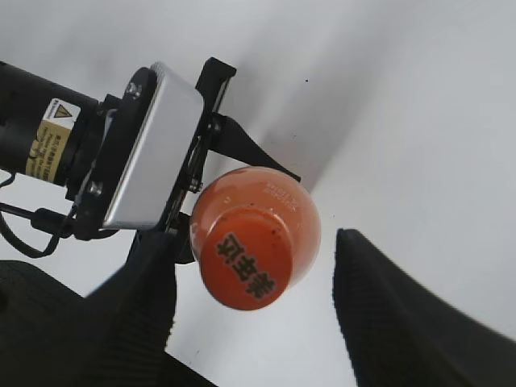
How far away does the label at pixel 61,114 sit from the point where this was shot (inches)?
8.5 inches.

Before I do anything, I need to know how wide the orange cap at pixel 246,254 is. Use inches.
1.2 inches.

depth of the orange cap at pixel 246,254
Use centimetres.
12.5 centimetres.

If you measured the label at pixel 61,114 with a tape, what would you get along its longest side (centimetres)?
4.6 centimetres.

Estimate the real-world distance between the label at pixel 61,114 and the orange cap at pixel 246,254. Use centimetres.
14.9 centimetres.

